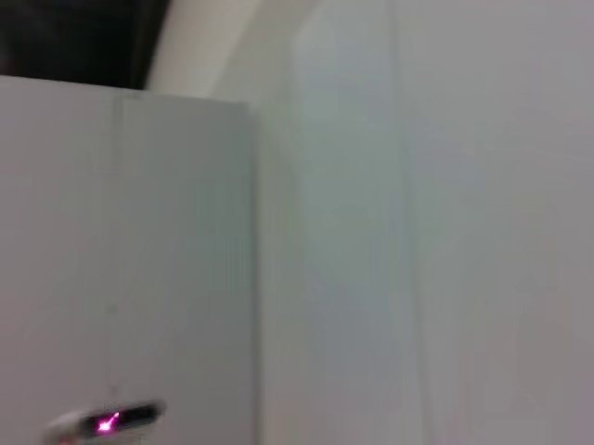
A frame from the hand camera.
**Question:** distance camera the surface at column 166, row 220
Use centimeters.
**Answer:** approx. 138.6 centimeters

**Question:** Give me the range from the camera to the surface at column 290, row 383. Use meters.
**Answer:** approx. 1.193 meters

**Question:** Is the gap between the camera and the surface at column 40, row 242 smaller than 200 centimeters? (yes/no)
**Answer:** yes

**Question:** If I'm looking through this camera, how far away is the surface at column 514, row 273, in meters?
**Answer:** approx. 0.630 meters

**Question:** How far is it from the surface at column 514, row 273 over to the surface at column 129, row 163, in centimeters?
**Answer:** approx. 102.1 centimeters

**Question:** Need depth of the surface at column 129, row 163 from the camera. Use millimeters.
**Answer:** approx. 1381 millimeters

